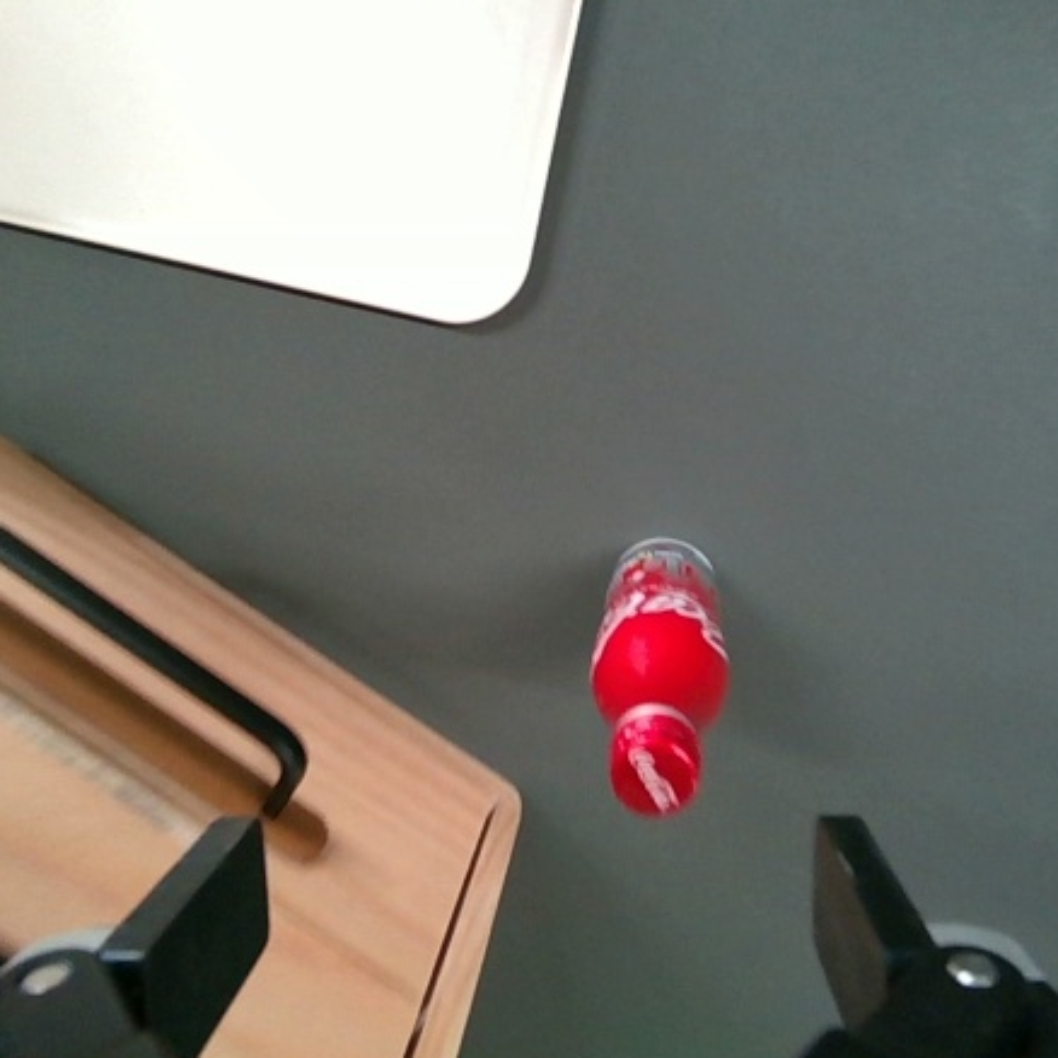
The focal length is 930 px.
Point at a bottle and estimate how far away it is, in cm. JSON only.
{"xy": [660, 655], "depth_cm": 33.1}
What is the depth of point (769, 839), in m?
0.481
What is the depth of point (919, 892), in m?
0.482
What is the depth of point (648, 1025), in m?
0.511
